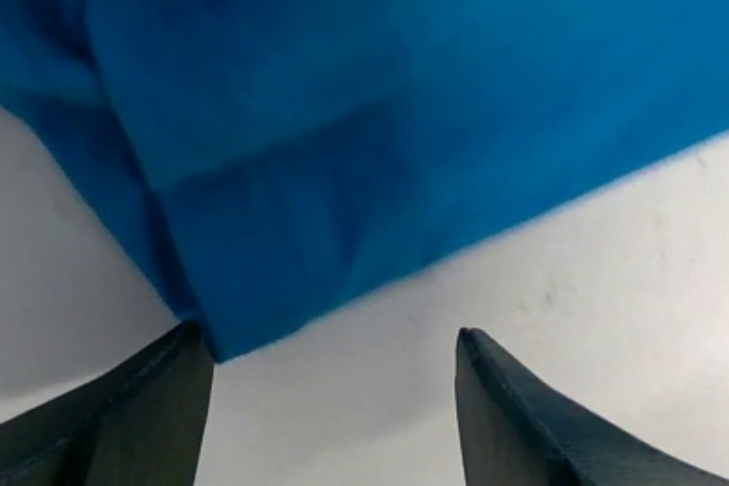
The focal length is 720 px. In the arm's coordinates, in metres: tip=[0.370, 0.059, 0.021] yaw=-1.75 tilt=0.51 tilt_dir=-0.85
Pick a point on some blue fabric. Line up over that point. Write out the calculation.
Blue fabric: at (321, 46)
Where the gripper would land: (322, 319)
Offset right in the image ~ -0.002 m
Offset up in the image ~ 0.061 m
Image right, in the arm's axes = (cos(yaw), sin(yaw)) = (cos(-1.75), sin(-1.75)) = (-0.178, -0.984)
Image up, in the arm's axes = (-sin(yaw), cos(yaw)) = (0.984, -0.178)
Move = offset right * image right + offset up * image up = -0.002 * (-0.178, -0.984) + 0.061 * (0.984, -0.178) = (0.060, -0.009) m
New position = tip + move = (0.370, 0.059) + (0.060, -0.009) = (0.430, 0.050) m
Distance to move = sqrt(0.060**2 + (-0.009)**2) = 0.061 m
Lined up already (within 0.02 m)? 0.061 >= 0.02, so no
